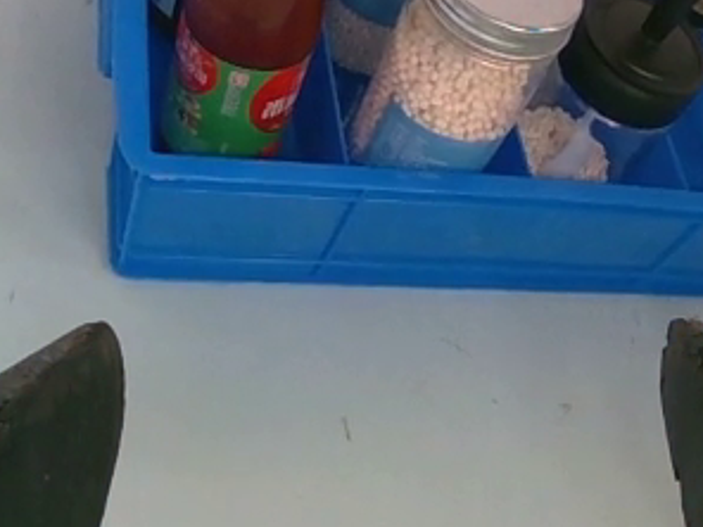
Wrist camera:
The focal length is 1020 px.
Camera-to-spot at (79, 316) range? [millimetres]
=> 408
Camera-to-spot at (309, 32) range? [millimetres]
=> 380
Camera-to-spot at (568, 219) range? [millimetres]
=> 428
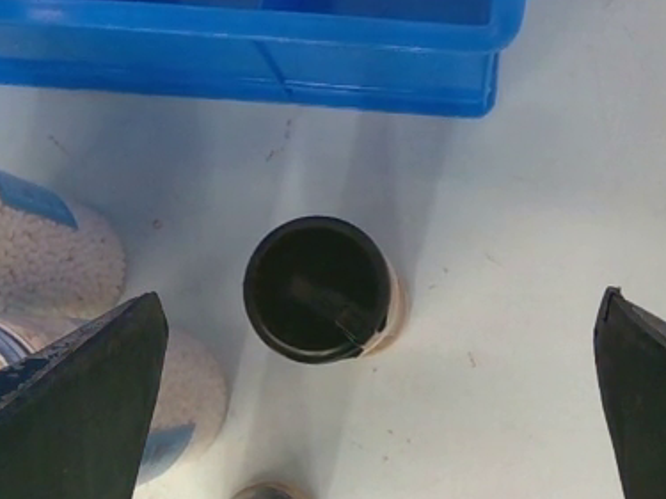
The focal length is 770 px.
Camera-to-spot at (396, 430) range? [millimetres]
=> 306
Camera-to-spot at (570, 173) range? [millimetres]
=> 308
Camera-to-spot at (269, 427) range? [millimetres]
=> 314
